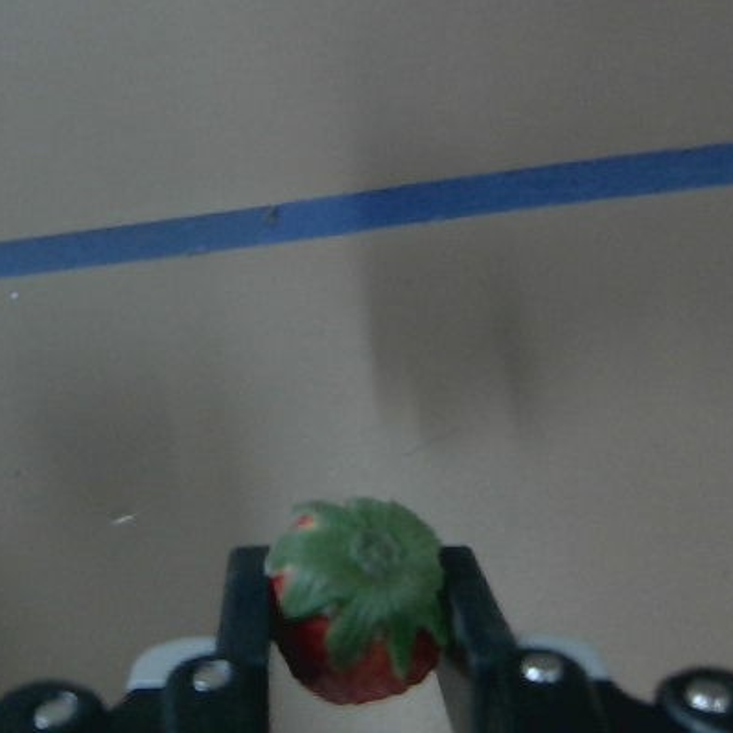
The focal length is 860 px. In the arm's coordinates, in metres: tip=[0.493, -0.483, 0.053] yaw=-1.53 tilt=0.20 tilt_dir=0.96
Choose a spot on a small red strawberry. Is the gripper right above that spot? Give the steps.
Small red strawberry: pixel (354, 571)
Spot straight below the gripper: (351, 601)
Gap right in the image ≈ 0.003 m
Gap up in the image ≈ 0.012 m
Image right, in the arm's axes = (cos(yaw), sin(yaw)) = (cos(-1.53), sin(-1.53)) = (0.041, -0.999)
Image up, in the arm's axes = (-sin(yaw), cos(yaw)) = (0.999, 0.041)
Move = gap right × image right + gap up × image up = 0.003 × (0.041, -0.999) + 0.012 × (0.999, 0.041) = (0.012, -0.003) m
Target = tip + move = (0.493, -0.483) + (0.012, -0.003) = (0.505, -0.486) m
Distance to move = √(0.012² + (-0.003)²) = 0.012 m
Lined up (within 0.02 m)? 0.012 < 0.02, so yes
